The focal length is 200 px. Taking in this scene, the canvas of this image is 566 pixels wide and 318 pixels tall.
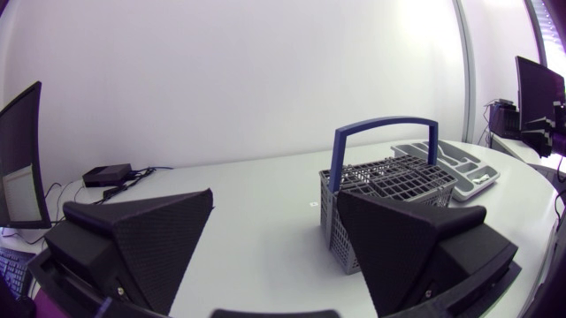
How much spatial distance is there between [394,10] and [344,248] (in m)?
1.07

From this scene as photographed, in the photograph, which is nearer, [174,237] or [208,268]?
[174,237]

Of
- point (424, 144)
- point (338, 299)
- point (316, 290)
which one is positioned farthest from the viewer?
point (424, 144)

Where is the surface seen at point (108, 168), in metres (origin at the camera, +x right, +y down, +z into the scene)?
(-0.715, 0.104, 0.639)

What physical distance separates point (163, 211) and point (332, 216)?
267 mm

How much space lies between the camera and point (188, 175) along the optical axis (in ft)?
2.25

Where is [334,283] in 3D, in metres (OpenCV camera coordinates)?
(0.087, 0.203, 0.230)

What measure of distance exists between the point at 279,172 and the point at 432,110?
3.187ft

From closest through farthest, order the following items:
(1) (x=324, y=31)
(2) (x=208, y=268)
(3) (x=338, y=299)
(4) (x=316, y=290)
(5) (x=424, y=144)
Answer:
(3) (x=338, y=299) < (4) (x=316, y=290) < (2) (x=208, y=268) < (5) (x=424, y=144) < (1) (x=324, y=31)

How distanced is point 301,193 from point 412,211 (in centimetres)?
46.7

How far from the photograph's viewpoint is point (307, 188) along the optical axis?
1.743 ft

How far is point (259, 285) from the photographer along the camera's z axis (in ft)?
0.79

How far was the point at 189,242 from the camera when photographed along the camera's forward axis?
0.248ft

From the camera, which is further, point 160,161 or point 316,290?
point 160,161

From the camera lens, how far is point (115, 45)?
0.58m

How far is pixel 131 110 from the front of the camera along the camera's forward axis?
67.2 centimetres

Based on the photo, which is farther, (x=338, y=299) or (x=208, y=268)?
(x=208, y=268)

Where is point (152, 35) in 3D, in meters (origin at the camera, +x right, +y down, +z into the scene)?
(-0.490, -0.435, 0.609)

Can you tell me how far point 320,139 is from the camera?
823 millimetres

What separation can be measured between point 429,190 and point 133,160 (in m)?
0.99

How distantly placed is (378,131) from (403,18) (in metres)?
0.63

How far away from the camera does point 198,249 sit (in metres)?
0.32

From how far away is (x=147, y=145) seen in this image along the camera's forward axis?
720 mm
